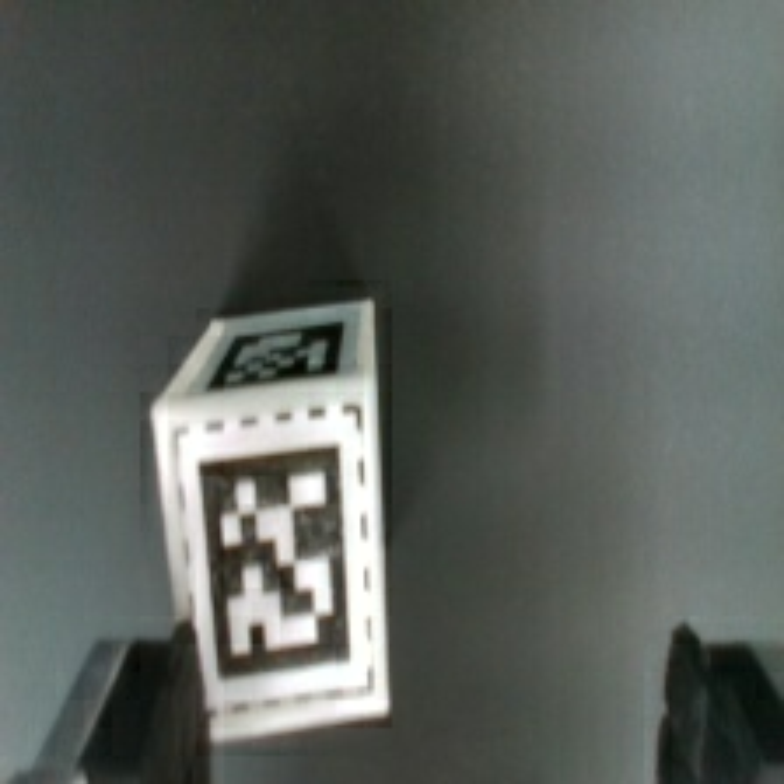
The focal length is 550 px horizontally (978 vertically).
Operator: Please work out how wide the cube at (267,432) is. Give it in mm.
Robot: Roughly 30 millimetres
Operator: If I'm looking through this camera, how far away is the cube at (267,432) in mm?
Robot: Roughly 75 millimetres
